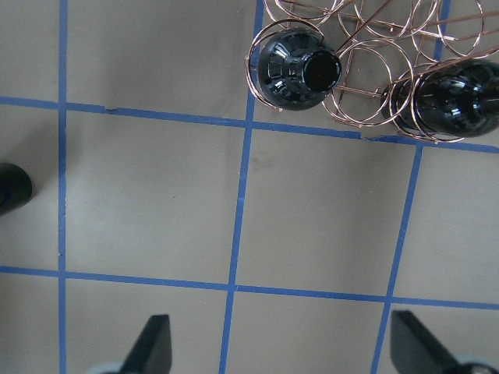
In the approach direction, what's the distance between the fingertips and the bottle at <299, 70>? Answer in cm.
Estimated 9.1 cm.
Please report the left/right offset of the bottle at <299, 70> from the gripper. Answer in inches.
0.8 in right to line up with the bottle at <299, 70>.
